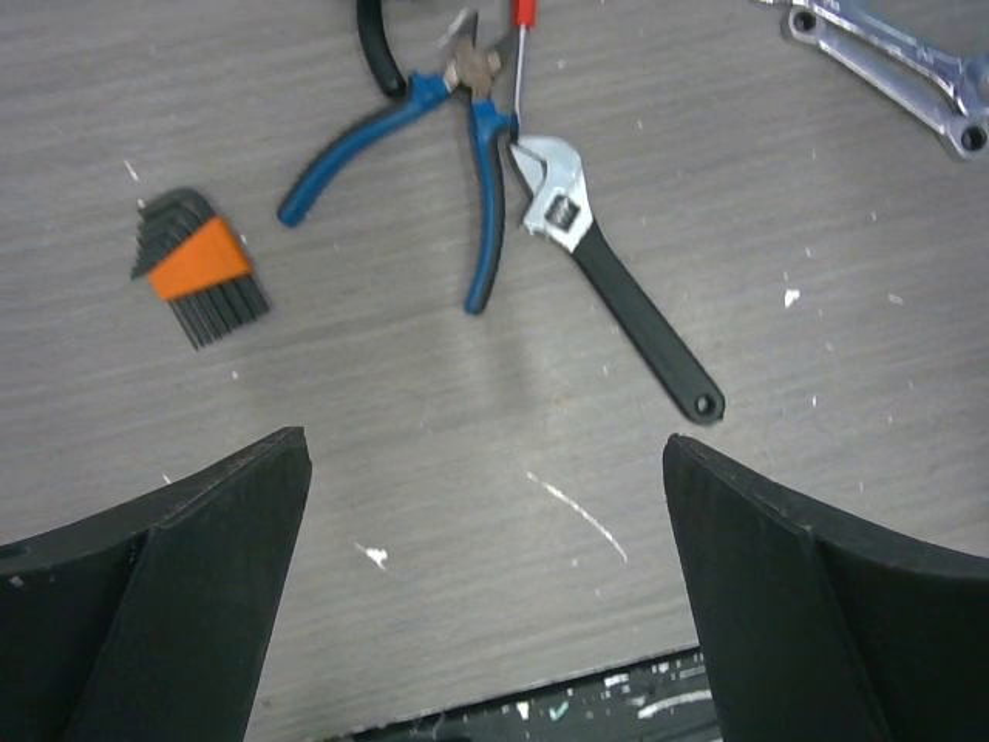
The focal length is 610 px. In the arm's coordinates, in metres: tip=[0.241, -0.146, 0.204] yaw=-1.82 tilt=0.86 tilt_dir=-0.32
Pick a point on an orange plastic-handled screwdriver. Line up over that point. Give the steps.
Orange plastic-handled screwdriver: pixel (527, 23)
Going straight down, the gripper lands at: (459, 393)
Offset right in the image ≈ 0.032 m
Offset up in the image ≈ 0.196 m
Image right, in the arm's axes = (cos(yaw), sin(yaw)) = (cos(-1.82), sin(-1.82)) = (-0.247, -0.969)
Image up, in the arm's axes = (-sin(yaw), cos(yaw)) = (0.969, -0.247)
Move = offset right × image right + offset up × image up = 0.032 × (-0.247, -0.969) + 0.196 × (0.969, -0.247) = (0.182, -0.079) m
New position = tip + move = (0.241, -0.146) + (0.182, -0.079) = (0.423, -0.225) m
Length of the move = √(0.182² + (-0.079)²) = 0.198 m
Lined up already (within 0.02 m)? 0.198 ≥ 0.02, so no
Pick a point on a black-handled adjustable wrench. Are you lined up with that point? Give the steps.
Black-handled adjustable wrench: pixel (550, 169)
Going straight down, the gripper lands at: (459, 393)
Offset right in the image ≈ 0.047 m
Offset up in the image ≈ 0.121 m
Image right, in the arm's axes = (cos(yaw), sin(yaw)) = (cos(-1.82), sin(-1.82)) = (-0.247, -0.969)
Image up, in the arm's axes = (-sin(yaw), cos(yaw)) = (0.969, -0.247)
Move = offset right × image right + offset up × image up = 0.047 × (-0.247, -0.969) + 0.121 × (0.969, -0.247) = (0.106, -0.075) m
New position = tip + move = (0.241, -0.146) + (0.106, -0.075) = (0.347, -0.221) m
Length of the move = √(0.106² + (-0.075)²) = 0.130 m
Lined up (within 0.02 m)? 0.130 ≥ 0.02, so no
